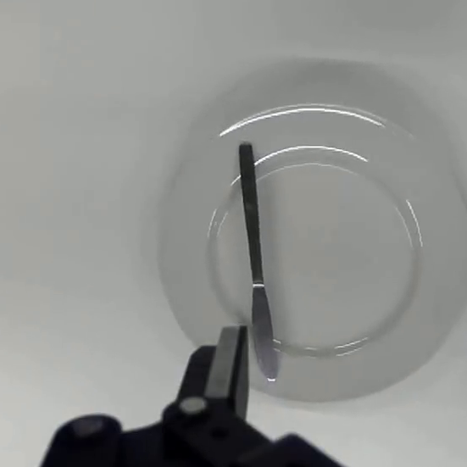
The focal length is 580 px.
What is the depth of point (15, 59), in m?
0.462
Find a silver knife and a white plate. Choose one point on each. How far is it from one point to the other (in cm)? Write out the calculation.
Silver knife: at (261, 309), depth ≈ 48.4 cm
White plate: at (367, 233), depth ≈ 46.9 cm
Offset across the image ≈ 10.7 cm
Depth offset = 48.4 - 46.9 = 1.5 cm
Distance = sqrt(offset across the image^2 + depth offset^2) = sqrt(10.7^2 + 1.5^2) = 10.8 cm
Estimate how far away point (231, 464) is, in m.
0.095
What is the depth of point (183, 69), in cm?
45.0
